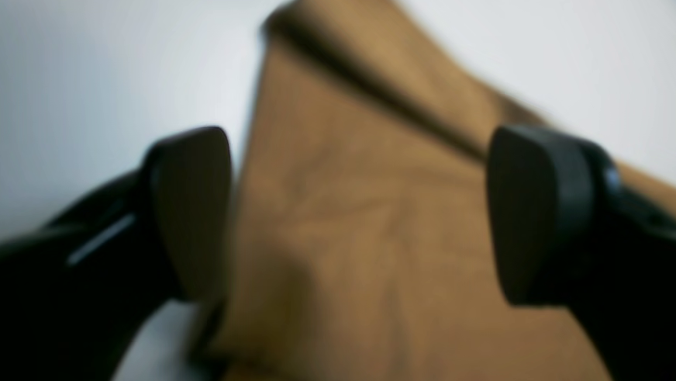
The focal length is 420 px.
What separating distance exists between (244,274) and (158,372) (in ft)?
0.168

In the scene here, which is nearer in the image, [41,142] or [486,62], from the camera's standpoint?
[41,142]

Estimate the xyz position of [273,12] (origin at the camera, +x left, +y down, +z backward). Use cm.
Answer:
(3.5, -9.8, -23.1)

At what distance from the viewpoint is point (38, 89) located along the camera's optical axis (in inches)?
7.40

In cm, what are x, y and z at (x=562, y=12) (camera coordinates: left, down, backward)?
(-18.9, -14.9, -33.8)

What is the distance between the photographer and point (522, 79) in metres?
0.304

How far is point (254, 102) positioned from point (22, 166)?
10.1 centimetres

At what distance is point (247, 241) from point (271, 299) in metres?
0.029

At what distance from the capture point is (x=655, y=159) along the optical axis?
0.353 meters

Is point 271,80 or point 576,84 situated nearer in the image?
point 271,80

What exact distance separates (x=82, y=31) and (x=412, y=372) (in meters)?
0.230

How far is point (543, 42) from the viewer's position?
1.053ft

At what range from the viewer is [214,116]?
8.45 inches

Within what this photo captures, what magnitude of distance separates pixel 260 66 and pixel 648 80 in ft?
1.196

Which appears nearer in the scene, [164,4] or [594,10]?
[164,4]

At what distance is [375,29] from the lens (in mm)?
249

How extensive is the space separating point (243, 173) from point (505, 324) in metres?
0.171

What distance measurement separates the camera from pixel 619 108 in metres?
0.346

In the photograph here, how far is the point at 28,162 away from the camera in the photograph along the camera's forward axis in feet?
0.597

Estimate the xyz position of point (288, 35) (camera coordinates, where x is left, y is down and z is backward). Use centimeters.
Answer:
(2.6, -8.4, -22.9)

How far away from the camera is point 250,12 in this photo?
0.767 ft
